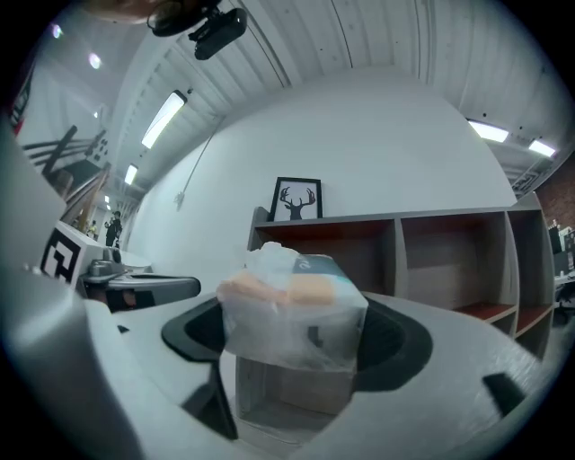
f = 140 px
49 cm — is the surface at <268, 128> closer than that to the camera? no
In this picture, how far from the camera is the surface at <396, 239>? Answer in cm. roughly 20.3 cm
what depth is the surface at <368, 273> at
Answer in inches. roughly 12.0 in
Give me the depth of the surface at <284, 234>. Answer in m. roughly 0.355 m
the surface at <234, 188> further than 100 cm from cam no
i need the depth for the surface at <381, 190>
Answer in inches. roughly 14.5 in
